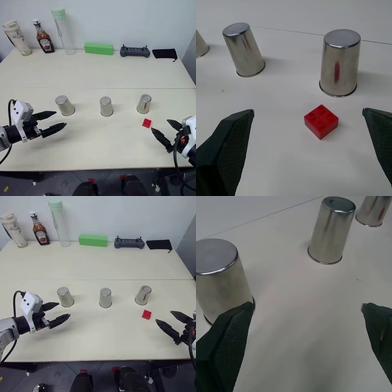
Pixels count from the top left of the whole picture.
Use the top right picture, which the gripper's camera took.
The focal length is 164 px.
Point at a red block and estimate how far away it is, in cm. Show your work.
Location: (321, 121)
Edges: (311, 110), (331, 131)
Size in pixels = √((331 - 311)² + (131 - 110)²) = 29 px
True size ≈ 3.4 cm
Depth = focal length · true size / size in pixels = 164 · 3.4 / 29 = 19.2 cm
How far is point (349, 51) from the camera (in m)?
0.20
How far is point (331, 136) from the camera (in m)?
0.20
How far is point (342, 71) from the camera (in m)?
0.21
